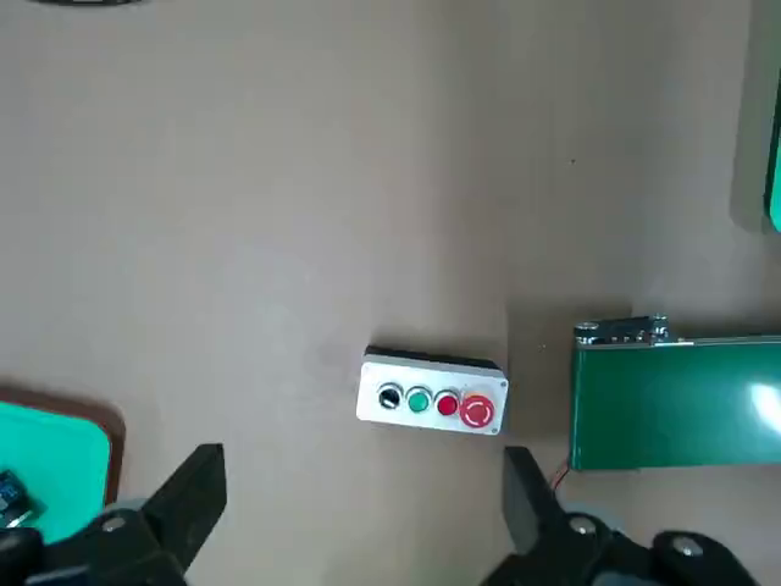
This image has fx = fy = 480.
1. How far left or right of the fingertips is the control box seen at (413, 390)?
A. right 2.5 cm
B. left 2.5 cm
A. right 2.5 cm
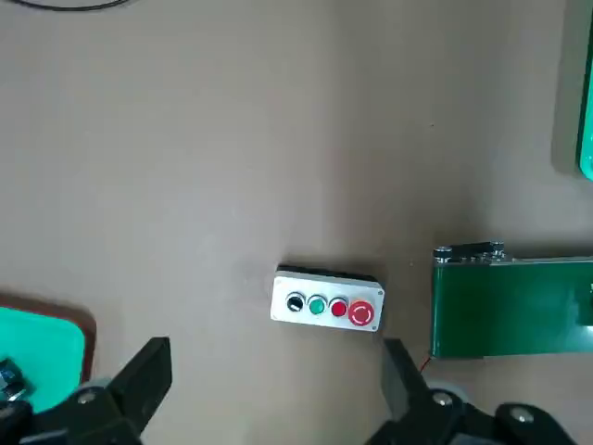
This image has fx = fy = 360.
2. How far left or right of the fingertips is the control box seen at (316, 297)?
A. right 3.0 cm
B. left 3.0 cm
A. right 3.0 cm
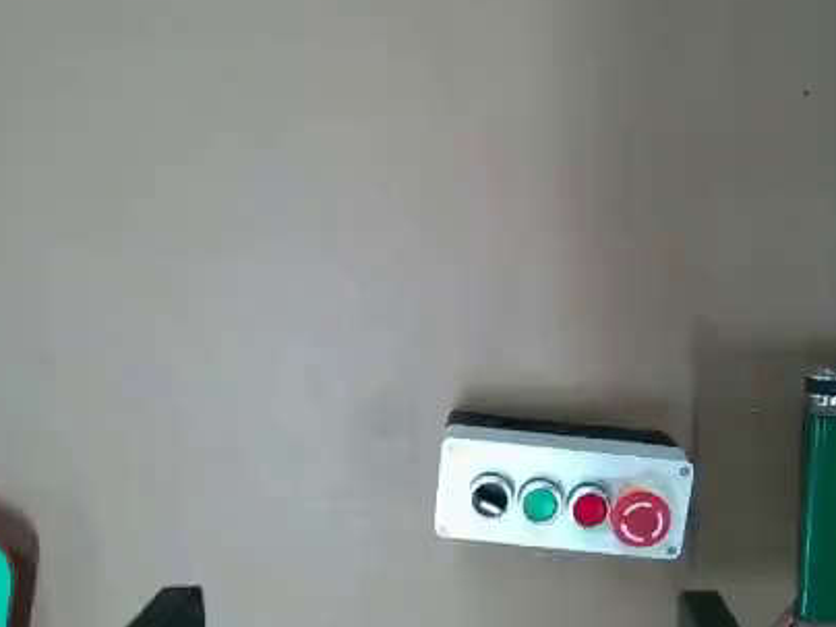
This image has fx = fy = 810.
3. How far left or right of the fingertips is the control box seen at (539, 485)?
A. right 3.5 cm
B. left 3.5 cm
A. right 3.5 cm
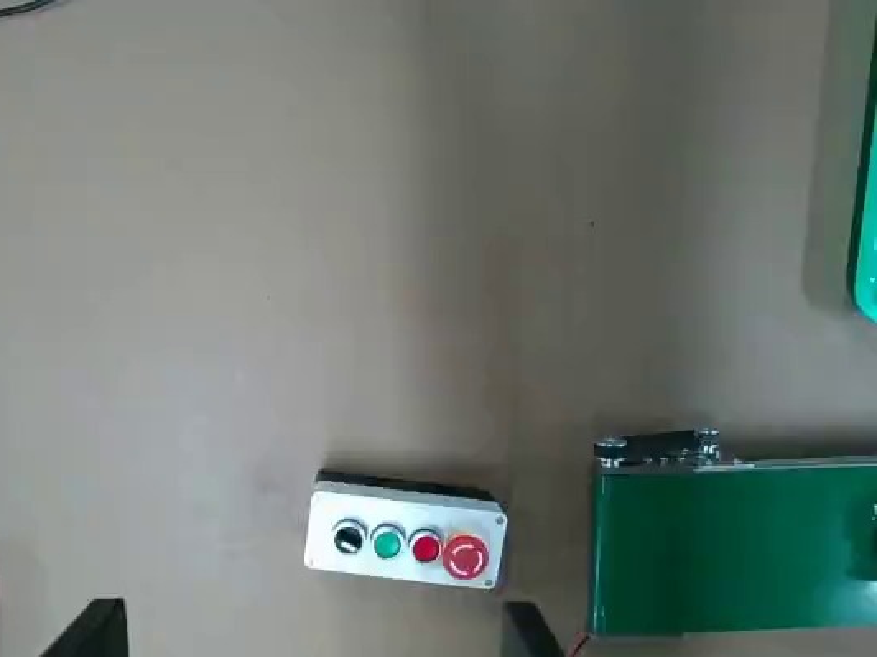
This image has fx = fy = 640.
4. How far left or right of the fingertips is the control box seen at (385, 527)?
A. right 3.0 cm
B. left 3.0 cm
A. right 3.0 cm
